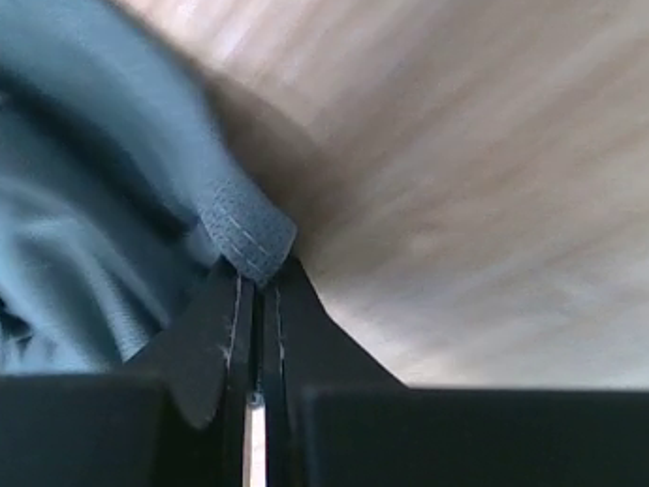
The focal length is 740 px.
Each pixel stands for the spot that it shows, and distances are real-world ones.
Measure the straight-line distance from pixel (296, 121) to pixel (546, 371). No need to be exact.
61 mm

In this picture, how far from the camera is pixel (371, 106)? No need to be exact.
It's about 116 mm away.

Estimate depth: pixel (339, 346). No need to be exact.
Its depth is about 95 mm.

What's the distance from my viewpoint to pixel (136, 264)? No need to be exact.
The camera is 148 mm from pixel (136, 264).

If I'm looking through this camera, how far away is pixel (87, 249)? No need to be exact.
Roughly 150 mm from the viewpoint.

